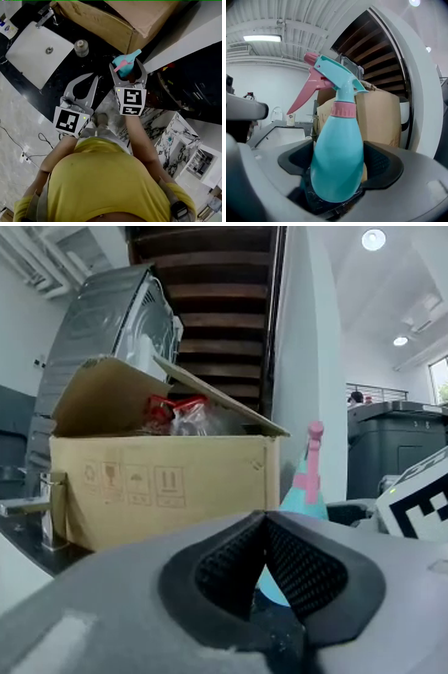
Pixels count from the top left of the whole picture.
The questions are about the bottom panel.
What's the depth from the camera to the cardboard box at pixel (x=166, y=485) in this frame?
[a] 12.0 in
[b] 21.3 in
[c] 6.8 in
[a]
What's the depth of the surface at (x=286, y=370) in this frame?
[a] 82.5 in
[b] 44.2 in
[b]
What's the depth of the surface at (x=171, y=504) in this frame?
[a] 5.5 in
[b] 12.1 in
[b]
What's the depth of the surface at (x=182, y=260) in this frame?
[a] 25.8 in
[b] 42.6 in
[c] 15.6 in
[b]
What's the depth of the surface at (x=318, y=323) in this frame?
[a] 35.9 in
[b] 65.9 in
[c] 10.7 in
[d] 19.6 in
[d]
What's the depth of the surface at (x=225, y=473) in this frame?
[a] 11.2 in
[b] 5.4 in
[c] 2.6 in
[a]
